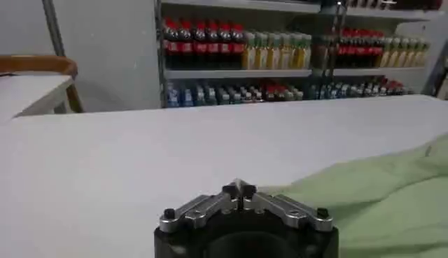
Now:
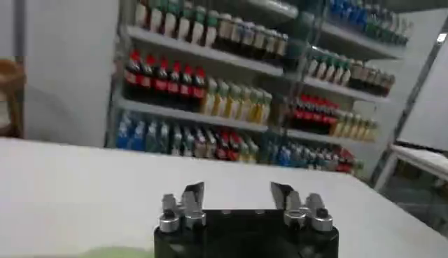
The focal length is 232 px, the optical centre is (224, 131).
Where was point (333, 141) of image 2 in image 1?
[379, 73]
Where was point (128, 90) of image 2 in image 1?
[171, 60]
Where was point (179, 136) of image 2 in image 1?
[227, 96]
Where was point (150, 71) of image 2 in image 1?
[188, 36]
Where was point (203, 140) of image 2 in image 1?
[249, 96]
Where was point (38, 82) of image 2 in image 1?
[82, 72]
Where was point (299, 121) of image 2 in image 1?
[343, 58]
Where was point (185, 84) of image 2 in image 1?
[224, 41]
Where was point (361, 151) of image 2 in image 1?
[409, 78]
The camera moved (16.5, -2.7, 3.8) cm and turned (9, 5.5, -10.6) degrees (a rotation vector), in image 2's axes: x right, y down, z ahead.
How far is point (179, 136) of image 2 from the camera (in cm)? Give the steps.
Match in image 1: (227, 96)
Lens distortion: small
With the camera's turn undone = (227, 96) rotated by (-9, -5.5, 10.6) degrees = (208, 132)
Disparity in x = 208 - 179 = 29 px
Pixels from centre = 208 - 224 = -16 px
Depth = (focal length * move right - pixels from centre * move ahead) / disparity = (232 * 16.5 - (-16) * 3.8) / 29 = (3828 - (-60.8)) / 29 = 3888.8 / 29 = 134.1 cm
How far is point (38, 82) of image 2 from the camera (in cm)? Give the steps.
Match in image 1: (82, 72)
Lens distortion: small
With the camera's turn undone = (82, 72) rotated by (-9, -5.5, 10.6) degrees = (66, 79)
Disparity in x = 66 - 38 = 28 px
Pixels from centre = 66 - 224 = -158 px
Depth = (focal length * move right - pixels from centre * move ahead) / disparity = (232 * 16.5 - (-158) * 3.8) / 28 = (3828 - (-600.4)) / 28 = 4428.4 / 28 = 158.2 cm
